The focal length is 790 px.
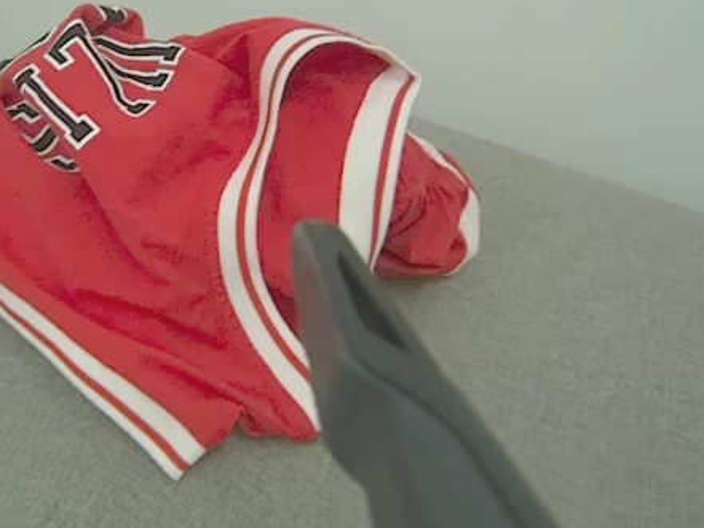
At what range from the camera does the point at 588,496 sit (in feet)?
1.001

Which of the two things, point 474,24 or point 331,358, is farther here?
point 474,24

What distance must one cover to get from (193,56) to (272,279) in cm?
9.4

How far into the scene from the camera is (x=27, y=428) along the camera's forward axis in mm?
268

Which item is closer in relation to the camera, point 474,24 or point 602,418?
point 602,418

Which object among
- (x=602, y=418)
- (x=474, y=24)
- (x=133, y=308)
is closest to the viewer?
(x=133, y=308)

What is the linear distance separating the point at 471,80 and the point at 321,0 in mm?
145

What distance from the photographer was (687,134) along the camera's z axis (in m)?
0.675

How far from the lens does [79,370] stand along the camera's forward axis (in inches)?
10.62

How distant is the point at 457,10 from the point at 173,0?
26.7 cm

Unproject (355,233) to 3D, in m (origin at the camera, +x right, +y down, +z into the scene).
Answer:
(0.000, -0.011, 0.302)

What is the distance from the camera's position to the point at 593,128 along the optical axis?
69.1 centimetres

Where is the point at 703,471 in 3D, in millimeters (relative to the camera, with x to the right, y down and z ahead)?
(119, 71, 326)

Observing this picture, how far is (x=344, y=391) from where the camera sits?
0.292 feet

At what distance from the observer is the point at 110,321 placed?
283 mm

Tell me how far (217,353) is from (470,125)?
18.82 inches

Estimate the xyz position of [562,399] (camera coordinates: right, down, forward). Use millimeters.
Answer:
(75, 50, 335)

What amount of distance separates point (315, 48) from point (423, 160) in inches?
2.98

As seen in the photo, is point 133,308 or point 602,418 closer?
point 133,308

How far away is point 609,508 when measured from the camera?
30.4cm

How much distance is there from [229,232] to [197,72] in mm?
67

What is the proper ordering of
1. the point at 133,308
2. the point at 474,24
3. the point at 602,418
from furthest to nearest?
the point at 474,24
the point at 602,418
the point at 133,308

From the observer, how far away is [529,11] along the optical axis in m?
0.654
